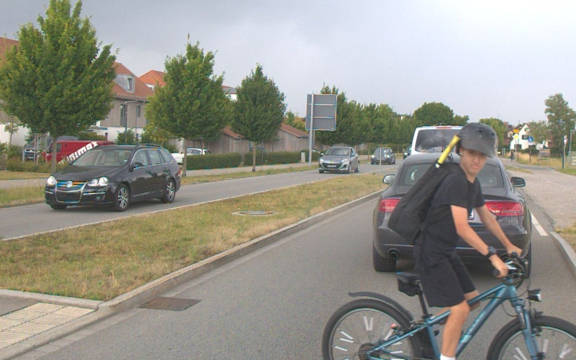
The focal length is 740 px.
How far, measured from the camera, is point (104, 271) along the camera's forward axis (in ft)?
27.4

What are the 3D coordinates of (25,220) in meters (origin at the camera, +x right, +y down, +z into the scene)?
(-5.11, 0.76, 14.33)

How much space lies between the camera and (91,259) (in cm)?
920

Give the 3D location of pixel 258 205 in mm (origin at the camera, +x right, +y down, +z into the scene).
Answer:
(-716, 565, 17638)

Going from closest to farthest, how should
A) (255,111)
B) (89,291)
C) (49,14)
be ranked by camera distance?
(89,291) < (49,14) < (255,111)

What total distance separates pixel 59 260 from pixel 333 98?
171 ft

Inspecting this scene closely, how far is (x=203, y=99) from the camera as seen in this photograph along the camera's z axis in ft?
124

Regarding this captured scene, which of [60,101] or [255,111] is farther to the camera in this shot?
[255,111]

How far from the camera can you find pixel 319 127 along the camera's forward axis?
199ft

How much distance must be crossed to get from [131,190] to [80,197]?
1226 mm

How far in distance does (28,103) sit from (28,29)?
279 cm

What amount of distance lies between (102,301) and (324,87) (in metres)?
67.1

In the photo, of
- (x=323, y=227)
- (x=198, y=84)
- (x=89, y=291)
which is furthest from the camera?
(x=198, y=84)

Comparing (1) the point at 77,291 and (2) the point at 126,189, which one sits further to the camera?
(2) the point at 126,189

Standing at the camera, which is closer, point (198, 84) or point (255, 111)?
point (198, 84)

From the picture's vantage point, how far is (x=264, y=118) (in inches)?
1948

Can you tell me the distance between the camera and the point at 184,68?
38.6 m

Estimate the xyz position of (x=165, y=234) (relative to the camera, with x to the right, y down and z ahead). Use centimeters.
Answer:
(-193, 81, 1158)

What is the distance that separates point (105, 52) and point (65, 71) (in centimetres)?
172

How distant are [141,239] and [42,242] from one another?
138 cm

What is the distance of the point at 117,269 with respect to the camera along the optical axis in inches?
325

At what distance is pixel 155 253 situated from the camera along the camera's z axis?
9697 millimetres

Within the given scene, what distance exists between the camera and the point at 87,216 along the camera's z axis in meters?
15.2
